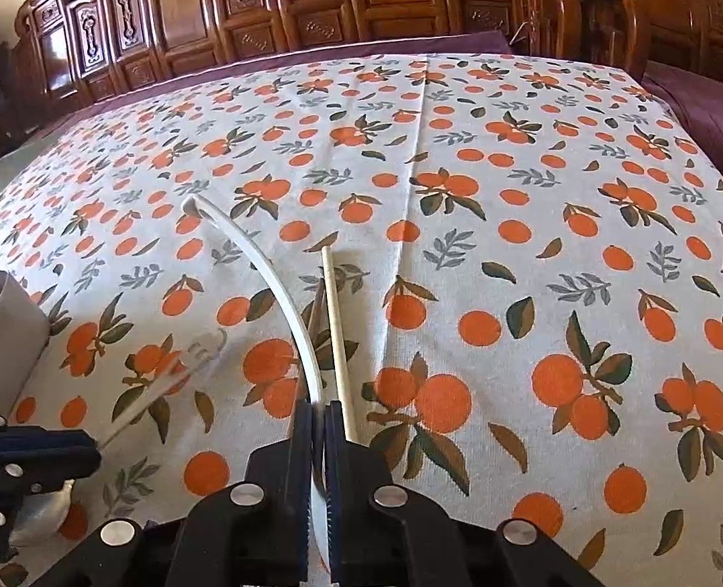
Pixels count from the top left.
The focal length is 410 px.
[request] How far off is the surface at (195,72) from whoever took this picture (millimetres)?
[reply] Somewhere near 1184mm.
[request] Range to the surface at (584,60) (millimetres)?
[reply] I'd estimate 527mm.
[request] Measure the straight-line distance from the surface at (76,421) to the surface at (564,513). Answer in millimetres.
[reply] They're about 246mm apart.
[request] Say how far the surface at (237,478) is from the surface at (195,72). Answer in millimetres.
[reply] Somewhere around 1418mm.
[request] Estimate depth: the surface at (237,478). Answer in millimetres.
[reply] The depth is 157mm.
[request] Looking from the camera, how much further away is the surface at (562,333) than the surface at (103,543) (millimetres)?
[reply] Around 132mm deeper.
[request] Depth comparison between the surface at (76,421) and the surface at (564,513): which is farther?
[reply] The surface at (76,421), it's more distant.
